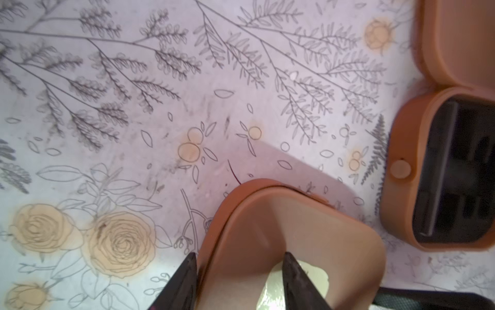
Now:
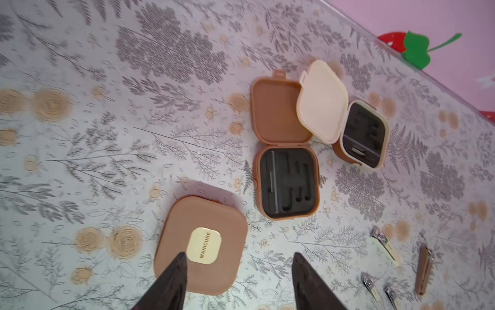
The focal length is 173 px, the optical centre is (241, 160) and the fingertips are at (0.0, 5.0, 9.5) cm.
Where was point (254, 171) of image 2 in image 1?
[405, 140]
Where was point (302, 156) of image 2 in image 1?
out of view
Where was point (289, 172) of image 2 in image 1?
[463, 157]
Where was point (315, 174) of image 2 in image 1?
out of view
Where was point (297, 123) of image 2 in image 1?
out of view
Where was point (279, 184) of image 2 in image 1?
[444, 179]
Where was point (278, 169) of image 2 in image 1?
[451, 145]
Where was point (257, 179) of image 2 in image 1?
[414, 159]
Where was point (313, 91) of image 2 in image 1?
out of view
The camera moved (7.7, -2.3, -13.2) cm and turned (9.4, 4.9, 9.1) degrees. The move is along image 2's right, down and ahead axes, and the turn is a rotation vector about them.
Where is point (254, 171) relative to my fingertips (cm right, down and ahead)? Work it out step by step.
Match in image 1: (405, 140)
Lens distortion: small
With the camera's turn undone = (405, 140) rotated by (-9.4, -4.9, -9.1) degrees = (374, 146)
Disparity in x = 374 − 254 = 120 px
Pixels from centre = 374 − 241 = 133 px
Depth = (focal length × move right − pixels from centre × move ahead) / disparity = (173 × 7.7 − 133 × (-13.2)) / 120 = (1332.1 − (-1755.6)) / 120 = 3087.7 / 120 = 25.7 cm
Right of the camera ≈ 2.0 cm
Down from the camera ≈ 1.5 cm
From the fingertips = (right, down, depth) − fingertips = (2.0, 1.5, 25.7) − (0.0, 5.0, 9.5) = (2.0, -3.5, 16.2) cm
Is that point where the fingertips would close? no
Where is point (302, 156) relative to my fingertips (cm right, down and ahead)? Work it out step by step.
Match in image 1: out of view, so can't triangulate
Depth ≈ 27.8 cm
Right of the camera = (x − centre x) × depth / focal length = (302 − 241) × 27.8 / 173 = 9.8 cm
Down from the camera = (y − centre y) × depth / focal length = (156 − 160) × 27.8 / 173 = -0.6 cm
From the fingertips = (right, down, depth) − fingertips = (9.8, -0.6, 27.8) − (0.0, 5.0, 9.5) = (9.8, -5.6, 18.3) cm
Is that point where the fingertips would close? no
